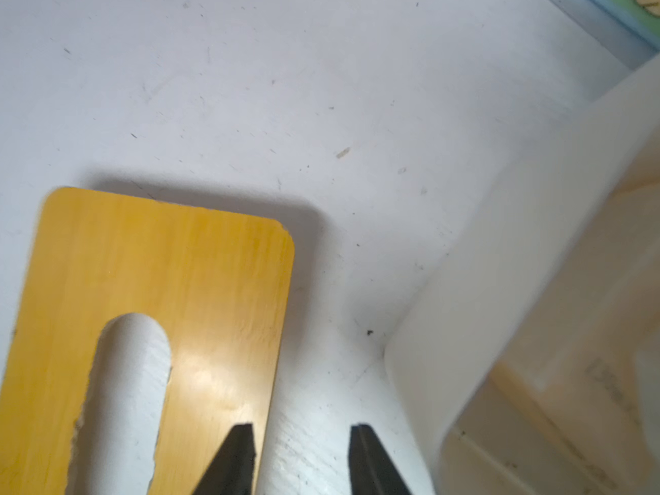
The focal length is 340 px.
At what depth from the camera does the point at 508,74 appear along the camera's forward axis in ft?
0.583

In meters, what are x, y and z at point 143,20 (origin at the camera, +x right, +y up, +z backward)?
(-0.104, 0.117, -0.179)

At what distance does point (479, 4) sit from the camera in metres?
0.181

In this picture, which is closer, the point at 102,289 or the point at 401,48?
the point at 102,289

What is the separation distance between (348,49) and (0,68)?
197 millimetres

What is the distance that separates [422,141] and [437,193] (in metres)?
0.025

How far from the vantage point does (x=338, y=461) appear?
16.2 cm

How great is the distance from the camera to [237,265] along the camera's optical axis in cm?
14.7

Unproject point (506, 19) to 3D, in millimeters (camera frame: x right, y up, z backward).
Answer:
(87, 107, -180)

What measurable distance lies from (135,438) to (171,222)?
0.338 feet

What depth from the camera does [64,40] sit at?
0.585 feet

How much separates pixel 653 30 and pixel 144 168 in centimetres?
24.8

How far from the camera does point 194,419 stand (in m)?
0.140

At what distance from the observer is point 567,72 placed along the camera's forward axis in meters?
0.178

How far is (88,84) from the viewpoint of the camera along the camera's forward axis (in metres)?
0.176

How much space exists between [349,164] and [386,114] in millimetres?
30

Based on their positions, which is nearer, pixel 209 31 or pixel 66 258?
pixel 66 258

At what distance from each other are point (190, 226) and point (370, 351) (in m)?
0.100

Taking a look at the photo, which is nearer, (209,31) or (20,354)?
(20,354)

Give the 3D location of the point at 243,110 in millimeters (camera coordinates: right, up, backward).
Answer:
(-46, 67, -175)

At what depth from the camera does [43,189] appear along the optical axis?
0.561 feet
